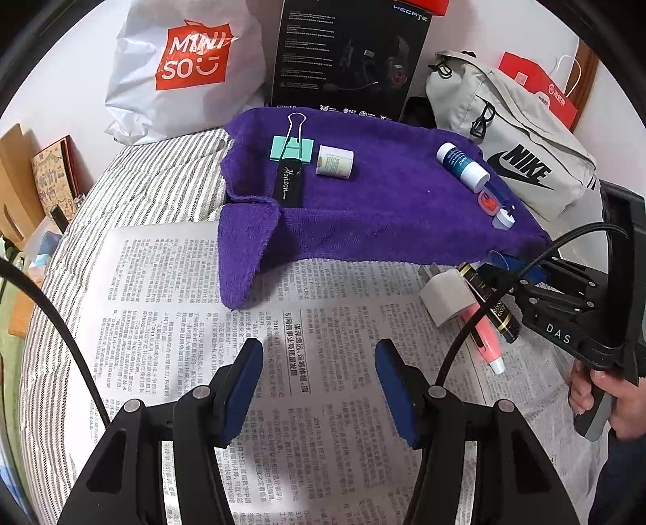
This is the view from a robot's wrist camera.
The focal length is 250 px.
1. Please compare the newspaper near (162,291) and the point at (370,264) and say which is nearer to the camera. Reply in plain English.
Looking at the newspaper near (162,291) and the point at (370,264), what sits nearer the lens is the newspaper near (162,291).
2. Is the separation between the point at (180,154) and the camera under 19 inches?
Yes
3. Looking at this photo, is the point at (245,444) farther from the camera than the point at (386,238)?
No
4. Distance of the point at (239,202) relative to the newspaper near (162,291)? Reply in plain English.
Taking depth into account, the newspaper near (162,291) and the point at (239,202) are 3.0 inches apart.
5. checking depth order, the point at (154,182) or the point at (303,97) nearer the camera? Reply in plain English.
In the comparison between the point at (154,182) and the point at (303,97), the closer to the camera is the point at (154,182).
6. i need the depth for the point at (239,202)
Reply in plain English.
By my estimate, the point at (239,202) is 5.6 inches from the camera.
